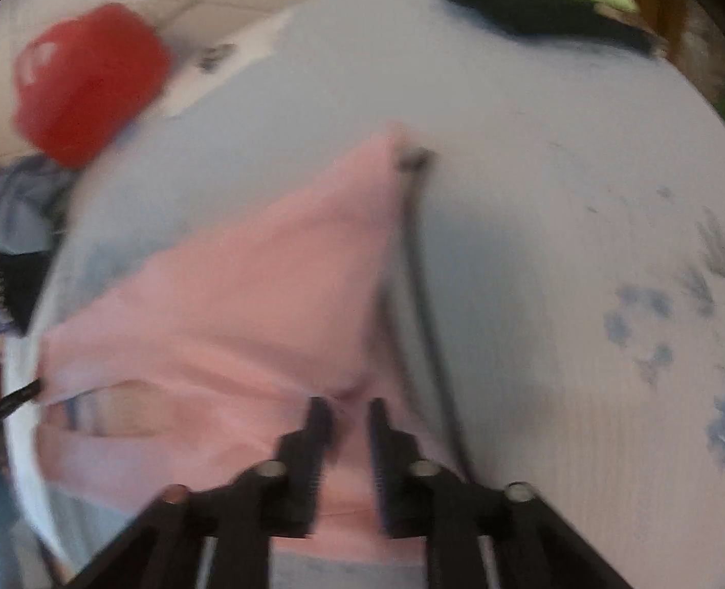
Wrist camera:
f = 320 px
Estimate the distance from the camera to the surface at x=130, y=376. (Unit: inches) Digits only. -> 7.5
What's the distance from my viewpoint to the surface at x=608, y=329? (Unit: inches) Digits only. -> 5.1
Which is at less depth: the surface at x=165, y=411 or the surface at x=588, y=500? -> surface at x=588, y=500
Along the viewing direction, how far away is the surface at x=371, y=249? (Unit: inches) Digits only. -> 6.9
whether the surface at x=241, y=360 is farther from the viewer than the surface at x=198, y=252 -> no
